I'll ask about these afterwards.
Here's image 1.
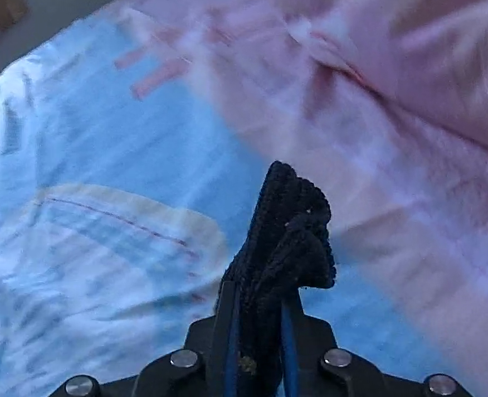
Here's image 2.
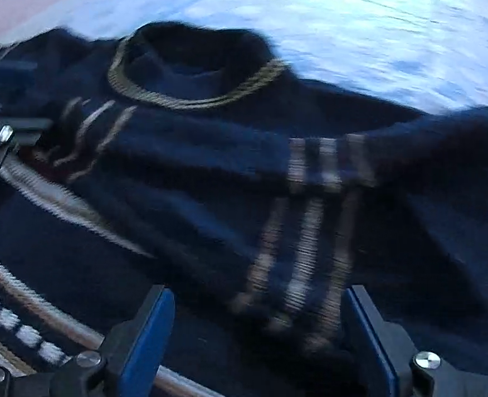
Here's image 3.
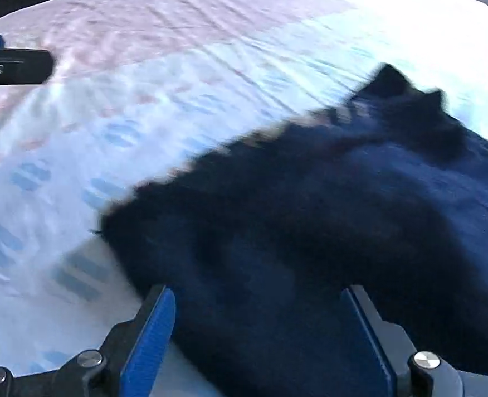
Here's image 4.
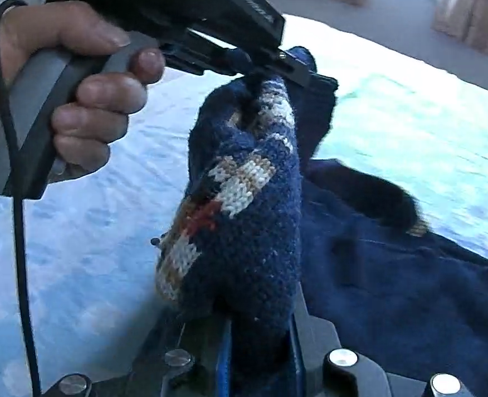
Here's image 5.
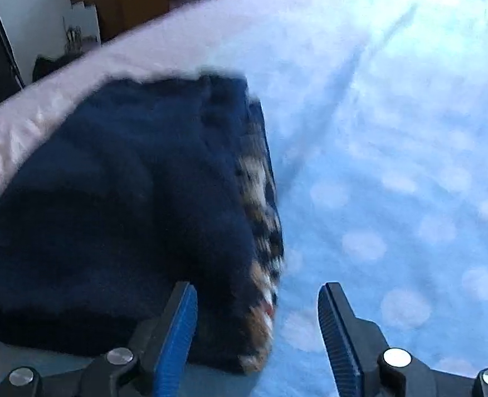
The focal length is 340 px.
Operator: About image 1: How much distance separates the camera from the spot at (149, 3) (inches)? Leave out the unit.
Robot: 24.7
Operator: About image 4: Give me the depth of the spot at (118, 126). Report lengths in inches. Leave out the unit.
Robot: 6.3
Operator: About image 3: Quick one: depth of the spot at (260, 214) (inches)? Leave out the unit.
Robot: 6.0
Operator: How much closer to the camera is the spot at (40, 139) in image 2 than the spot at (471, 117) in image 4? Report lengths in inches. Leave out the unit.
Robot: 18.3
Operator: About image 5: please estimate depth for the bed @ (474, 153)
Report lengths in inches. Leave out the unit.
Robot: 10.9
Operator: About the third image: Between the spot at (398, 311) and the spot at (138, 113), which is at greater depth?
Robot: spot at (138, 113)
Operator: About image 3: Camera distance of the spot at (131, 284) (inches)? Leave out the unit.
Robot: 5.7
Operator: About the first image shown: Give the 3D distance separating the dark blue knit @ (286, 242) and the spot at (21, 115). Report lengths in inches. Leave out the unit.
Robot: 20.4
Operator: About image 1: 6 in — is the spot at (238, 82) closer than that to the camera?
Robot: Nope
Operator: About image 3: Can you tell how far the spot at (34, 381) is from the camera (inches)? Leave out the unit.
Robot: 2.5
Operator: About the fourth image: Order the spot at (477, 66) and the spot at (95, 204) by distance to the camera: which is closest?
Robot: spot at (95, 204)
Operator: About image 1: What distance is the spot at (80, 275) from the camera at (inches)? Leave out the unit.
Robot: 8.2
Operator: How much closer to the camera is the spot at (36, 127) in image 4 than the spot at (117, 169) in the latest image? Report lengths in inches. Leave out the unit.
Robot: 4.1
